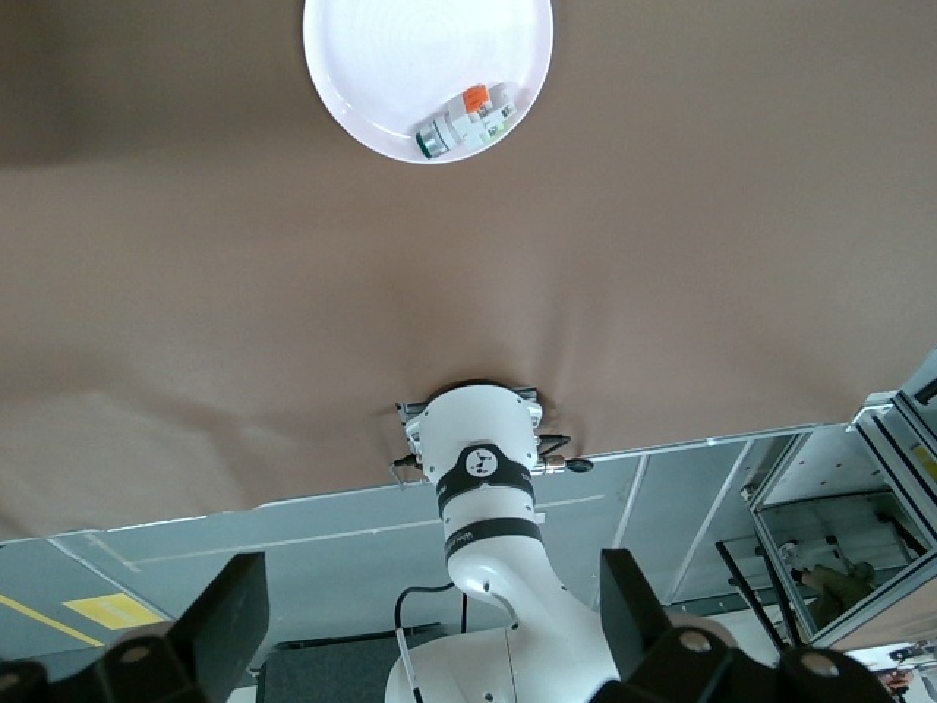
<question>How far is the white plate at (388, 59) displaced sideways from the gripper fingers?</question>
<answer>5.0 cm left</answer>
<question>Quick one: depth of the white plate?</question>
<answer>Approximately 43.5 cm</answer>
